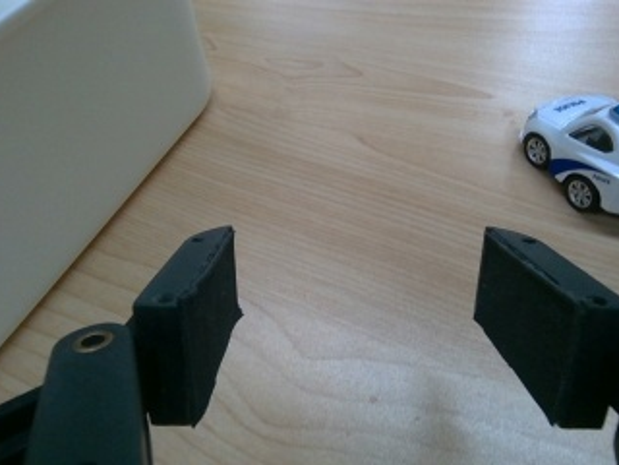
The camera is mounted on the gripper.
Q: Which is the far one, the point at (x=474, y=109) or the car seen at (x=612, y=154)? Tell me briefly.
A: The point at (x=474, y=109), I'd say.
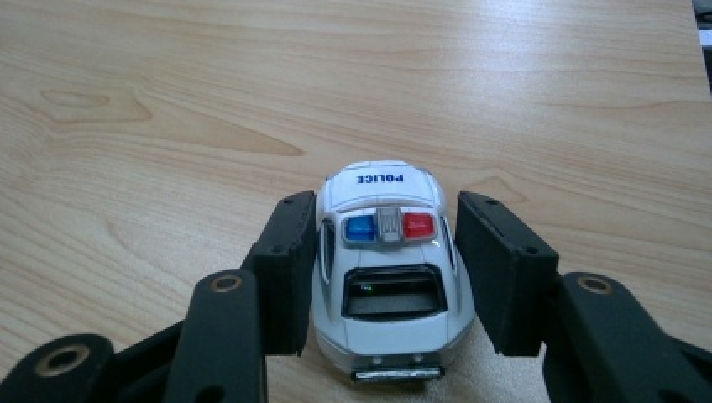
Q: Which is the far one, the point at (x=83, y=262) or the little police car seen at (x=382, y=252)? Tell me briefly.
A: The point at (x=83, y=262), I'd say.
